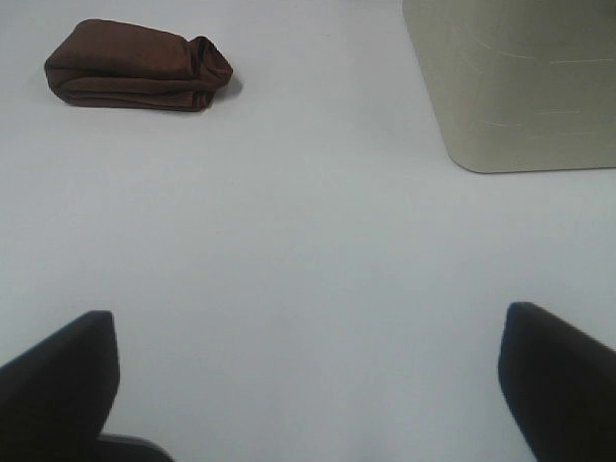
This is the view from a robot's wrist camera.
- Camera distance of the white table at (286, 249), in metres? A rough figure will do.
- 0.44 m
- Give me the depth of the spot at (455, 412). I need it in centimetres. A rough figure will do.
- 36 cm
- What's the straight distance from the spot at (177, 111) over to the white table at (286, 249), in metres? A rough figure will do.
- 0.22 m
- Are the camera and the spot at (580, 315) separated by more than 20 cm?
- yep
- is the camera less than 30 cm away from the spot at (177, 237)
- nope
